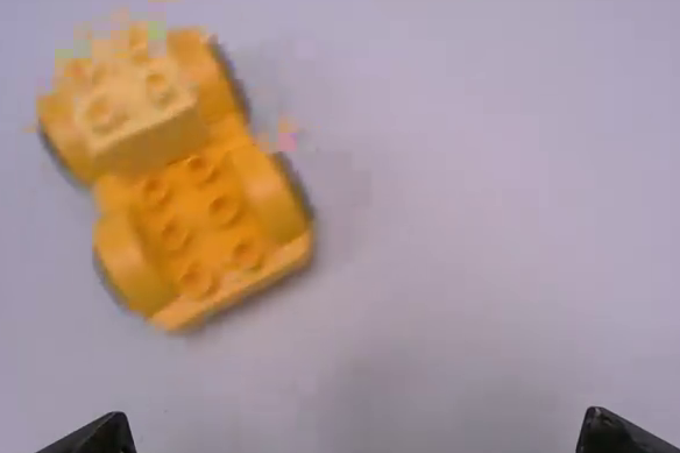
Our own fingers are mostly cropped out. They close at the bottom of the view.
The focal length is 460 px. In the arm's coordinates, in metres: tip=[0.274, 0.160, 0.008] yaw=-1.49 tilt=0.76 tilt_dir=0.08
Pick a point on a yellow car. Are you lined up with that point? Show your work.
Yellow car: pixel (206, 221)
Where the gripper would land, going straight down: (357, 428)
Offset right in the picture ≈ -0.044 m
Offset up in the picture ≈ 0.058 m
Picture right, in the arm's axes = (cos(yaw), sin(yaw)) = (cos(-1.49), sin(-1.49)) = (0.081, -0.997)
Picture up, in the arm's axes = (-sin(yaw), cos(yaw)) = (0.997, 0.081)
Move = offset right × picture right + offset up × picture up = -0.044 × (0.081, -0.997) + 0.058 × (0.997, 0.081) = (0.054, 0.049) m
Goal = tip + move = (0.274, 0.160) + (0.054, 0.049) = (0.328, 0.209) m
Distance to move = √(0.054² + 0.049²) = 0.073 m
Lined up (within 0.02 m)? 0.073 ≥ 0.02, so no
